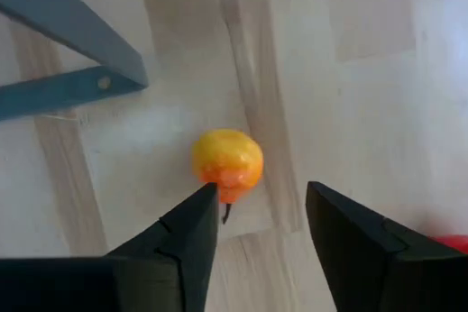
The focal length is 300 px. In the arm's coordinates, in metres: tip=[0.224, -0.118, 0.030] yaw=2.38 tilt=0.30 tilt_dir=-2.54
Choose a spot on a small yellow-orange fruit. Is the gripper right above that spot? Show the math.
Small yellow-orange fruit: at (227, 160)
Where the gripper would land: (260, 183)
Offset right in the picture: about -0.015 m
Offset up in the picture: about 0.012 m
Picture right, in the arm's axes = (cos(yaw), sin(yaw)) = (cos(2.38), sin(2.38)) = (-0.724, 0.690)
Picture up, in the arm's axes = (-sin(yaw), cos(yaw)) = (-0.690, -0.724)
Move = offset right * picture right + offset up * picture up = -0.015 * (-0.724, 0.690) + 0.012 * (-0.690, -0.724) = (0.003, -0.019) m
New position = tip + move = (0.224, -0.118) + (0.003, -0.019) = (0.227, -0.137) m
Distance to move = sqrt(0.003^2 + (-0.019)^2) = 0.019 m
Lined up (within 0.02 m)? 0.019 < 0.02, so yes
